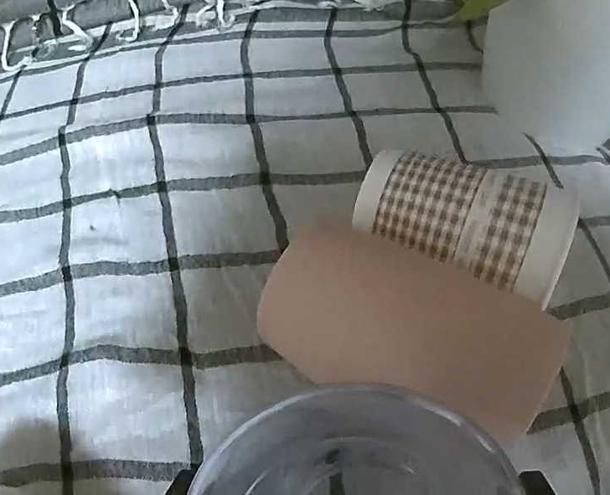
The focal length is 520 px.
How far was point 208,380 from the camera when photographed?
0.218m

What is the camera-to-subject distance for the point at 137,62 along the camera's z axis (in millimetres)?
358

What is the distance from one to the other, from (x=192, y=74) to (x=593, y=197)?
285 mm

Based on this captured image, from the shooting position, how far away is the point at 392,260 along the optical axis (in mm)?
189

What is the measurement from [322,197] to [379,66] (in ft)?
0.462

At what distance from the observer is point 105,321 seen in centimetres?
23.4

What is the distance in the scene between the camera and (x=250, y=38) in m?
0.376

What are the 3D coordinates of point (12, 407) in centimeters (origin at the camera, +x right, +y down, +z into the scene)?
(-13.9, 6.7, 20.5)

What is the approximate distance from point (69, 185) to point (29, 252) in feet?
0.162

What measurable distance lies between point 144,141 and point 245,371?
166 millimetres

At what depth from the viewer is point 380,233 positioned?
0.226 meters

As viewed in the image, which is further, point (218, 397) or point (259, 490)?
point (218, 397)

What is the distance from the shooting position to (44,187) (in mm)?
286

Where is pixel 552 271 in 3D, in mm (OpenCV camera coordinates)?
(99, 7, 191)

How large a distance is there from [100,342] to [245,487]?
6.41 inches

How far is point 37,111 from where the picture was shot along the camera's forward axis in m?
0.329

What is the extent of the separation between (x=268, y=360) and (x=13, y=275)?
0.149 meters

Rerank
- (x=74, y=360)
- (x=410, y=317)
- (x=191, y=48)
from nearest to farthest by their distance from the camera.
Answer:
(x=410, y=317), (x=74, y=360), (x=191, y=48)

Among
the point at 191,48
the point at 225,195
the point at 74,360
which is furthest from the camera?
the point at 191,48

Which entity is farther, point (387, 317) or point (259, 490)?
point (387, 317)

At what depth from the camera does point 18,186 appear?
0.286 meters

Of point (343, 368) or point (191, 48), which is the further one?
point (191, 48)

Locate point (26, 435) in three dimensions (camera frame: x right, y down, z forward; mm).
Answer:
(-129, 78, 198)
